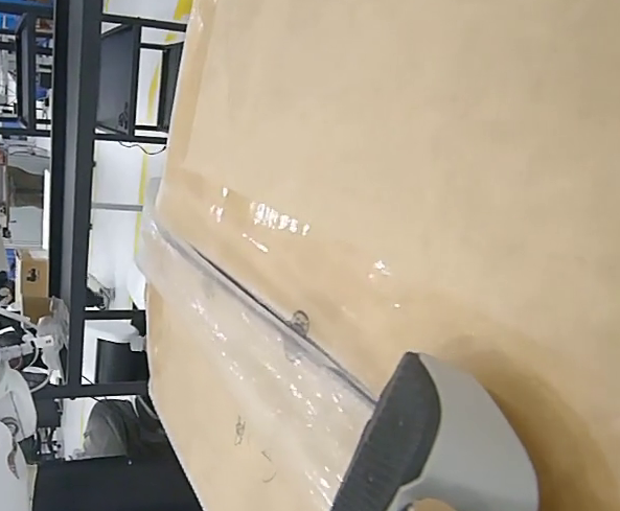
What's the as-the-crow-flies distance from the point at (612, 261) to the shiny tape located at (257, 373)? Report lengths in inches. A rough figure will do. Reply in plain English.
~5 in
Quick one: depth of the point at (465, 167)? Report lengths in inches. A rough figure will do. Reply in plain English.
Approximately 4 in.
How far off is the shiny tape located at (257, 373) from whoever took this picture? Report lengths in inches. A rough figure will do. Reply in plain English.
Roughly 7 in.
